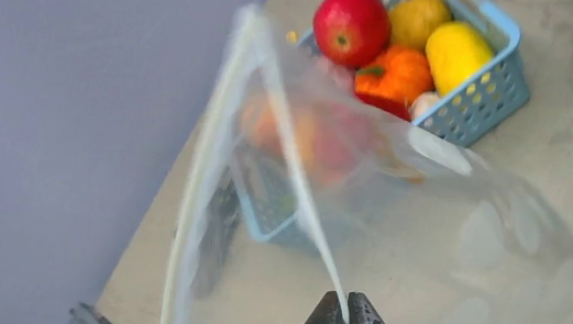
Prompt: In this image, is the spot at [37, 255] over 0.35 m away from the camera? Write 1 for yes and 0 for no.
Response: 1

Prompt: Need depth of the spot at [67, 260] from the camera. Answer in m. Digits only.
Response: 0.716

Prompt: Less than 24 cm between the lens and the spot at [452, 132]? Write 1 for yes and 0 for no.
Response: 0

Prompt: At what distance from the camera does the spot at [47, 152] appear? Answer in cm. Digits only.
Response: 67.4

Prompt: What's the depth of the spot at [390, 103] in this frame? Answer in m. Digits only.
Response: 0.447

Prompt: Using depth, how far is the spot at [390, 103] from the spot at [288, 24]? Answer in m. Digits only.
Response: 0.351

